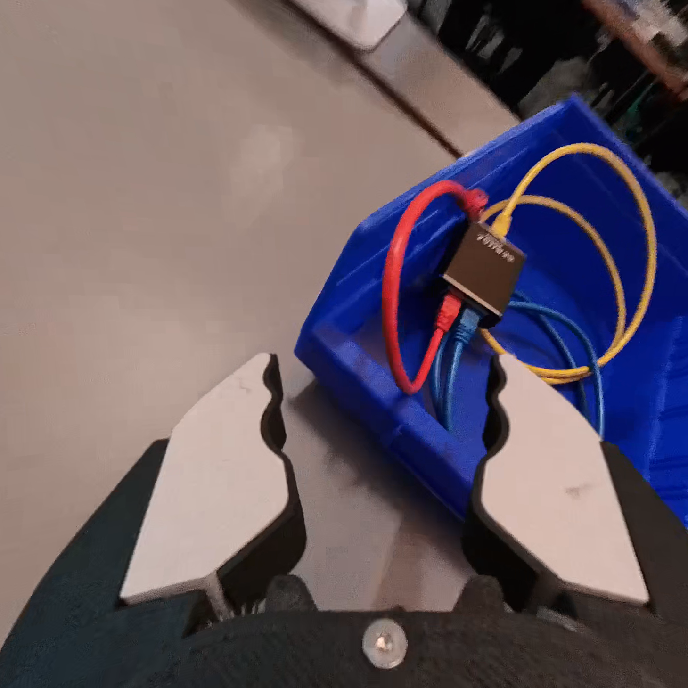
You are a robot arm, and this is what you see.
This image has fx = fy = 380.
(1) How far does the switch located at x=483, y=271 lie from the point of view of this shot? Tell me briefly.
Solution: 244 mm.
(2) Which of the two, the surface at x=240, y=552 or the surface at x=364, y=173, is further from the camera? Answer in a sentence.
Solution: The more distant is the surface at x=364, y=173.
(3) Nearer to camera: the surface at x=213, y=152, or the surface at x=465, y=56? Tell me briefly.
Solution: The surface at x=213, y=152.
